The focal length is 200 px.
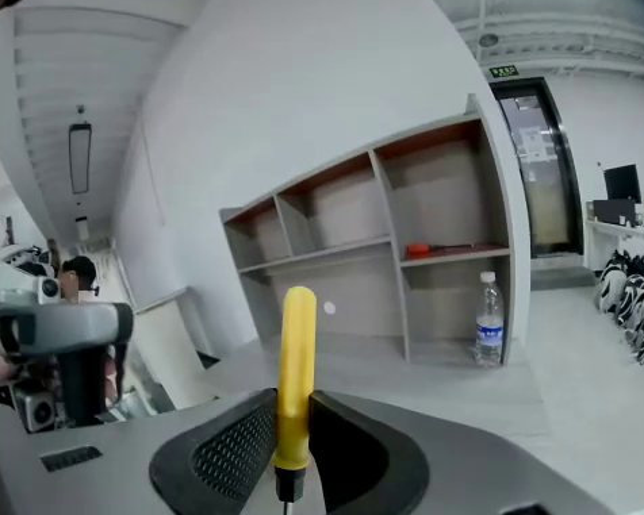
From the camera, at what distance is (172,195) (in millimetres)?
1210

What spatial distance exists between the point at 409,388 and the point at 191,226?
1385 millimetres

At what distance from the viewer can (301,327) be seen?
0.103m

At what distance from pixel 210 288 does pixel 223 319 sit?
226 mm

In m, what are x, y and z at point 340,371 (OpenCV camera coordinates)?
(0.059, 0.321, 0.527)

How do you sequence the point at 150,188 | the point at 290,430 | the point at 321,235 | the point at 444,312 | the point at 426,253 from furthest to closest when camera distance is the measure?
the point at 150,188 → the point at 321,235 → the point at 444,312 → the point at 426,253 → the point at 290,430

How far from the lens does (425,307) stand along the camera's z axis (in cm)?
58.2

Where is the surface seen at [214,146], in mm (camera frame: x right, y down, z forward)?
(-520, -580, 903)

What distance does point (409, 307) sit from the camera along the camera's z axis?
0.524 m

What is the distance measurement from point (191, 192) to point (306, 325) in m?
1.321

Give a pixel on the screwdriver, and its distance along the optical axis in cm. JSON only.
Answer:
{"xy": [296, 361], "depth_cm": 9.6}

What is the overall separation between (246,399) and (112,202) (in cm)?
418.2

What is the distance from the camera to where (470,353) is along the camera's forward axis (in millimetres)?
459

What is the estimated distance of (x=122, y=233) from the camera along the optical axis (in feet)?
7.457

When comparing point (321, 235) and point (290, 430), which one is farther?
point (321, 235)

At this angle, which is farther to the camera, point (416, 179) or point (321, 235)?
point (321, 235)

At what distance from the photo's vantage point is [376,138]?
56.3cm

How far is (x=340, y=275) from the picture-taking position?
0.712m
